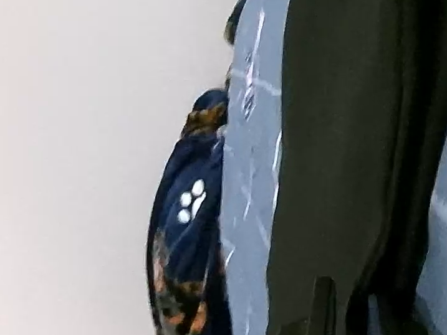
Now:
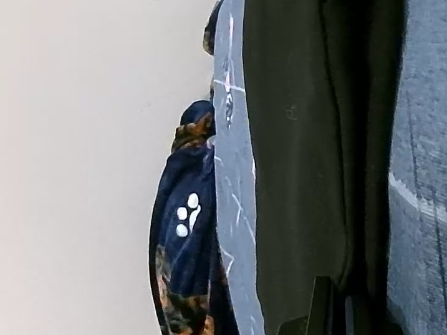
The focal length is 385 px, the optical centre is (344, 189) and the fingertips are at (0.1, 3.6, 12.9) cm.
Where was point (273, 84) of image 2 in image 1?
[318, 79]
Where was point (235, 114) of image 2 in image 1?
[256, 107]
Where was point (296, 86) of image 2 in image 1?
[346, 84]
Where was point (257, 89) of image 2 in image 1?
[296, 82]
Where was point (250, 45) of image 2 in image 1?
[295, 35]
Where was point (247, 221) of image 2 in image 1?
[257, 213]
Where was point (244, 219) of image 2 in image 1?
[254, 211]
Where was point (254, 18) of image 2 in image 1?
[302, 7]
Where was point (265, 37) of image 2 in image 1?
[313, 28]
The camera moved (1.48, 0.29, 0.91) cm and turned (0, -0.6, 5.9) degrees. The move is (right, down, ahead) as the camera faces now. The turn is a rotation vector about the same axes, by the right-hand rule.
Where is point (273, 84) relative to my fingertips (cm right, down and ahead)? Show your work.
In image 1: (318, 79)
Lens distortion: small
With the camera's turn undone = (318, 79) rotated by (0, 0.6, -5.9) degrees = (311, 82)
Disparity in x = 311 - 273 = 38 px
Pixels from centre = 311 - 344 = -33 px
Depth = (focal length · move right - pixels from centre · move ahead) / disparity = (385 · 1.48 - (-33) · 0.91) / 38 = (569.8 - (-30.03)) / 38 = 599.83 / 38 = 15.8 cm
Right of the camera ≈ -3.0 cm
Down from the camera ≈ -4.5 cm
From the fingertips = (right, down, depth) - fingertips = (-3.0, -4.5, 15.8) - (0.1, 3.6, 12.9) = (-3.1, -8.1, 2.9) cm
Would the fingertips close on that exact spot? no
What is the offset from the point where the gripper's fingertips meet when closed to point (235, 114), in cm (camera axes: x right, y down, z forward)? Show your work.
In image 1: (256, 107)
Lens distortion: too large to triangulate
Estimated depth ≈ 34.9 cm
Right of the camera ≈ -10.3 cm
Down from the camera ≈ -7.1 cm
From the fingertips = (right, down, depth) - fingertips = (-10.3, -7.1, 34.9) - (0.1, 3.6, 12.9) = (-10.4, -10.7, 22.0) cm
Would the fingertips close on that exact spot? no
